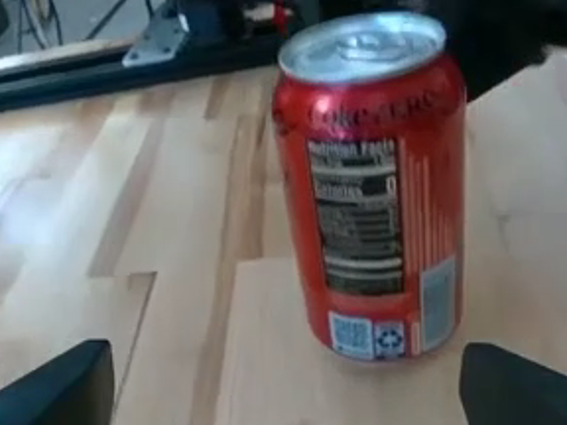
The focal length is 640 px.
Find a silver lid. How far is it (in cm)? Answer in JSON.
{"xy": [371, 46], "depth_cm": 20.4}
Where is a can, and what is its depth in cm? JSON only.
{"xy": [371, 85], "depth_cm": 18.8}
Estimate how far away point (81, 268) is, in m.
0.36
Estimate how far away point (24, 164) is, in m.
0.50
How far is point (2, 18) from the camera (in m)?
4.38
